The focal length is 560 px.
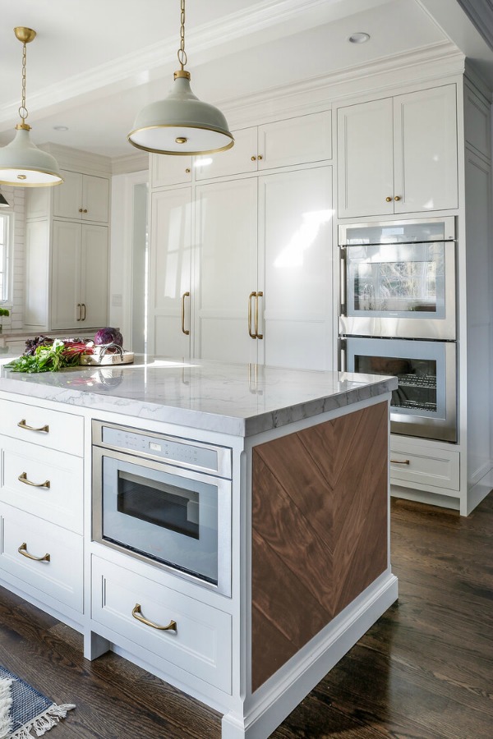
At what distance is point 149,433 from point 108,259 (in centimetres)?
465

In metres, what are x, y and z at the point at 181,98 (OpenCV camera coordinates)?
(-0.23, -0.96, 1.98)

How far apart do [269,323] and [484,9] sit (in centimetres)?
215

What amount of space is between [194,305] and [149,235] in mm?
773

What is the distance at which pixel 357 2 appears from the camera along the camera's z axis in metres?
2.69

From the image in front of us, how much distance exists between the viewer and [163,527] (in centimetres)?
160

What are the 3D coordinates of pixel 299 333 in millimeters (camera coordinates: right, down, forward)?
(364, -245, 3846)

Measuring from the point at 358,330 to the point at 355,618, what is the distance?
1999 mm

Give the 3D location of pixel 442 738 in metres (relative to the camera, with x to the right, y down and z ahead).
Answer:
(0.52, 0.99, 1.50)

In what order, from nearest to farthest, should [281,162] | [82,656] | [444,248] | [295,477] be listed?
[295,477] → [82,656] → [444,248] → [281,162]

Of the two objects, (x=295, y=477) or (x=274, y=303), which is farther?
(x=274, y=303)

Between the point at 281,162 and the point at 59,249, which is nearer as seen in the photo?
the point at 281,162

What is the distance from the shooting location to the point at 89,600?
1810mm

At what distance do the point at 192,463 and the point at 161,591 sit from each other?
1.33 ft

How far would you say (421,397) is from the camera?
11.0 ft

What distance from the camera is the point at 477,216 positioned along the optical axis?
3389mm

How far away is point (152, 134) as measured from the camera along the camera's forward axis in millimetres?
2062

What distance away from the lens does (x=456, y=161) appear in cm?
312

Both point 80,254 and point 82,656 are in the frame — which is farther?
point 80,254

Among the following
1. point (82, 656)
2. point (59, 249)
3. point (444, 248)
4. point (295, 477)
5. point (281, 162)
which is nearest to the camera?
point (295, 477)

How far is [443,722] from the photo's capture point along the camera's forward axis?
1563 mm

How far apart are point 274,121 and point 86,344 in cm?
230

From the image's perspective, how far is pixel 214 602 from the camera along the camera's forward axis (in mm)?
1454
